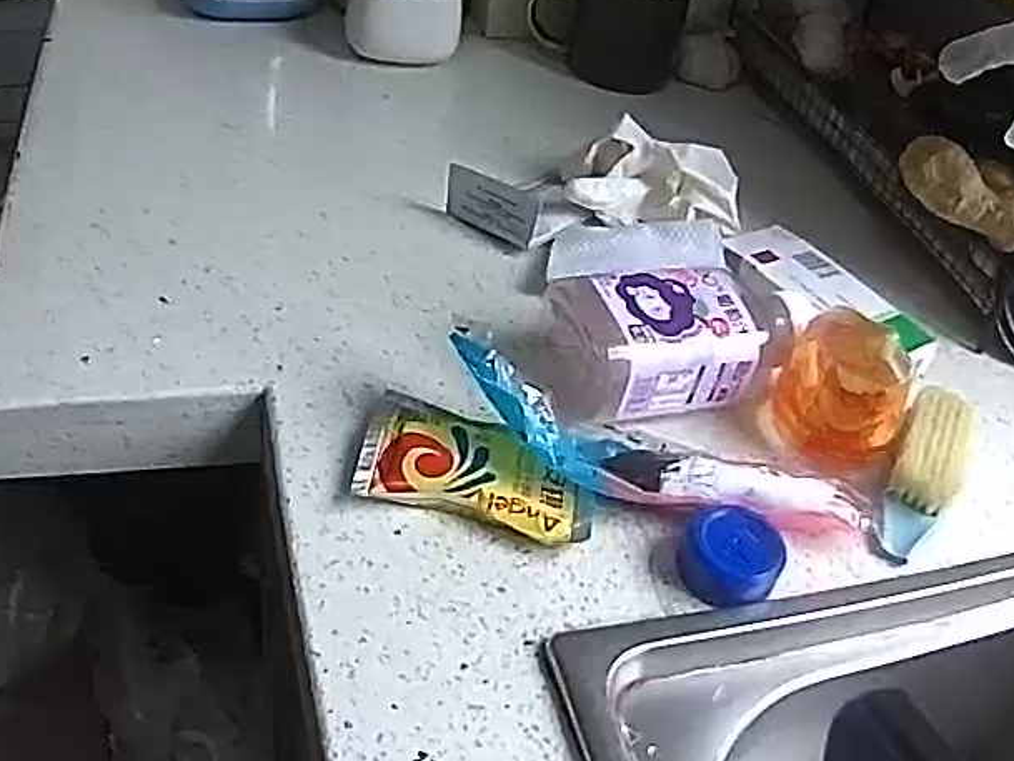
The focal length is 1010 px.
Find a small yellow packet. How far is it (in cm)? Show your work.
Pixel: (415, 453)
Edges: (362, 442), (587, 500)
Span in pixels = sqrt((587 - 362)**2 + (500 - 442)**2) = 232 px
Physical span ~ 9.7 cm
Depth = focal length * physical span / span in pixels = 1010 * 9.7 / 232 = 42.2 cm
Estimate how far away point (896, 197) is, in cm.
60.4
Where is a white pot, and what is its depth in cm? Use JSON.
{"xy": [407, 4], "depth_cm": 68.8}
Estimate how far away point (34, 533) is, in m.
0.698
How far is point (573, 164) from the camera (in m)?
0.600
